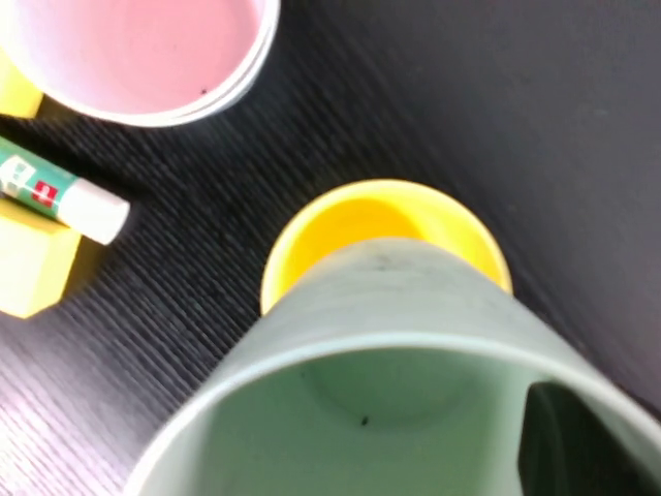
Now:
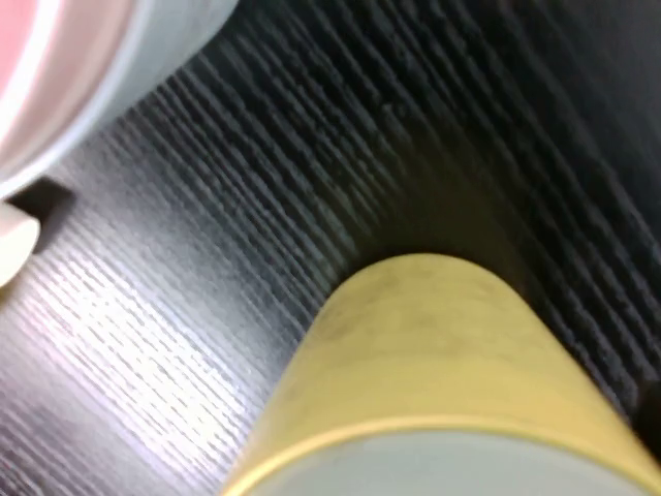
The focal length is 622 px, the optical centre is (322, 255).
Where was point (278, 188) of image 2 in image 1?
[275, 190]
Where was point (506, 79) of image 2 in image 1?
[405, 123]
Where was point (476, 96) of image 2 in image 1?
[390, 133]
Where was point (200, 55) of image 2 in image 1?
[231, 110]
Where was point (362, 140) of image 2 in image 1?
[326, 159]
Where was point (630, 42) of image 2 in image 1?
[468, 103]
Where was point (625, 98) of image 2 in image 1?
[470, 133]
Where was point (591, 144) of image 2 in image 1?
[455, 159]
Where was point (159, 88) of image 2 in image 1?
[204, 130]
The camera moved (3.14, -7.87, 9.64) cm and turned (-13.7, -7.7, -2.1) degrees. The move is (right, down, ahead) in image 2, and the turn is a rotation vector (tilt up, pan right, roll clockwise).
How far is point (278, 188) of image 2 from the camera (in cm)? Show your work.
Match in image 1: (275, 190)
Lens distortion: small
With the camera's turn undone = (275, 190) rotated by (13.7, 7.7, 2.1) degrees = (364, 32)
Shift in y = 32 - 188 = -156 px
Pixels from centre = 32 - 255 = -223 px
Depth = (focal length * move down - pixels from centre * move ahead) / shift = (622 * (-7.87) - (-223) * 9.64) / (-156) = (-4895.14 - (-2149.72)) / (-156) = -2745.42 / (-156) = 17.6 cm
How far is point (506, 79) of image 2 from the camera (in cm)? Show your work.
Match in image 1: (405, 123)
Lens distortion: small
With the camera's turn undone = (405, 123) rotated by (13.7, 7.7, 2.1) degrees = (512, -46)
Shift in y = -46 - 79 = -125 px
Pixels from centre = -46 - 255 = -301 px
Depth = (focal length * move down - pixels from centre * move ahead) / shift = (622 * (-7.87) - (-301) * 9.64) / (-125) = (-4895.14 - (-2901.64)) / (-125) = -1993.5 / (-125) = 15.9 cm
